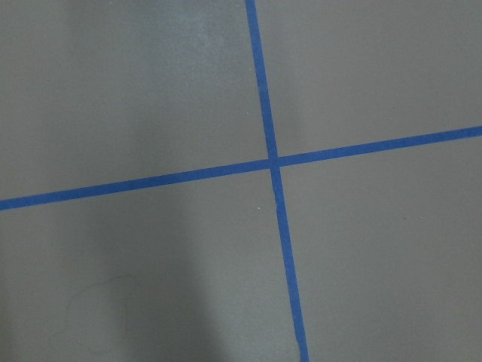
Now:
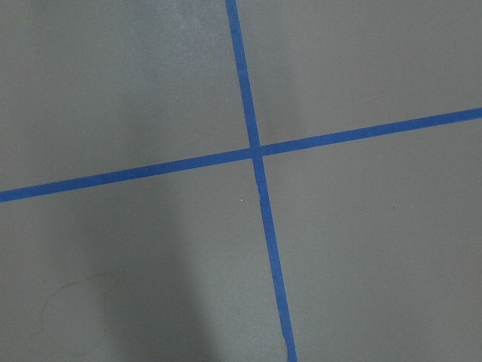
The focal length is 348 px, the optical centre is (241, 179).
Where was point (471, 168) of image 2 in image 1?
[478, 182]
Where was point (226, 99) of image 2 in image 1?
[246, 112]
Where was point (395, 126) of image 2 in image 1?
[406, 141]
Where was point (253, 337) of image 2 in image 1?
[267, 340]
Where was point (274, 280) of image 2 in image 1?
[288, 286]
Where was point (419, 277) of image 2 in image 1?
[428, 286]
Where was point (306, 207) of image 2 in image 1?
[321, 216]
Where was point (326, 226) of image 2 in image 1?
[339, 235]
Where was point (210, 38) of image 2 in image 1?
[233, 55]
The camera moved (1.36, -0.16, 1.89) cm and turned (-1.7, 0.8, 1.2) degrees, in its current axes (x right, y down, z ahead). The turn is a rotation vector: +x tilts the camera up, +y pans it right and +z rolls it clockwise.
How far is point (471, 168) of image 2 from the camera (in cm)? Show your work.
Match in image 1: (478, 182)
Lens distortion: small
Corrected for the turn = (478, 182) rotated by (1.7, -0.8, -1.2) degrees = (471, 167)
Disparity in y = 167 - 168 = -1 px, too small to triangulate
Depth by eye: about 35.1 cm
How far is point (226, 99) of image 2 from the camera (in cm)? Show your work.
Match in image 1: (246, 112)
Lens distortion: small
Corrected for the turn = (246, 112) rotated by (1.7, -0.8, -1.2) degrees = (240, 101)
Disparity in x = 240 - 226 = 14 px
Pixels from centre = 240 - 241 = -1 px
Depth = (focal length * move right - pixels from centre * move ahead) / disparity = (348 * 1.36 - (-1) * 1.89) / 14 = (473.28 - (-1.89)) / 14 = 475.17 / 14 = 33.9 cm
